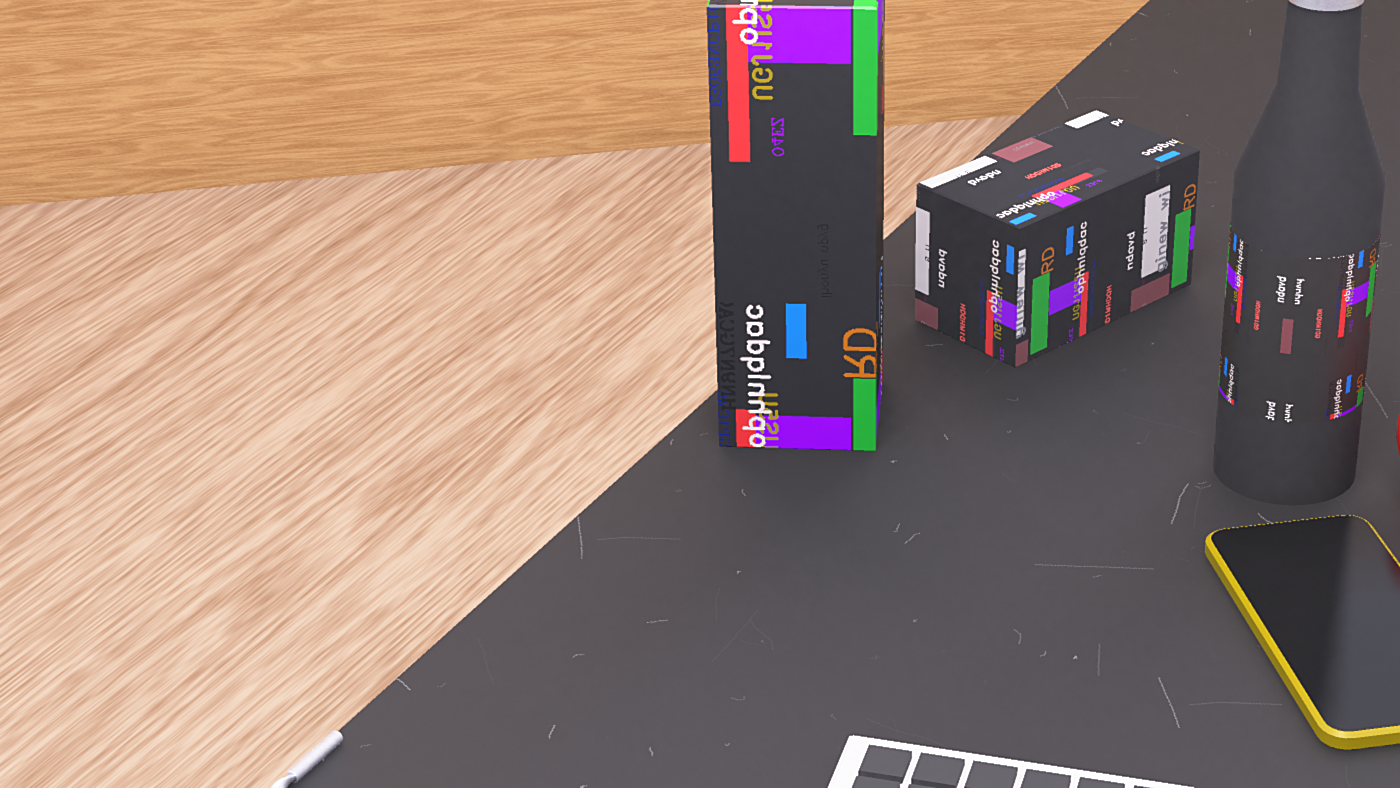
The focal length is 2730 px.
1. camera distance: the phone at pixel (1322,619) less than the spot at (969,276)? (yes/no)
yes
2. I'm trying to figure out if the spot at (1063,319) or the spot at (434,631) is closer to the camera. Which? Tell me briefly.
Going with the spot at (1063,319).
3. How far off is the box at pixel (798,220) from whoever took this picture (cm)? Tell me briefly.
It's roughly 114.3 centimeters from the lens.
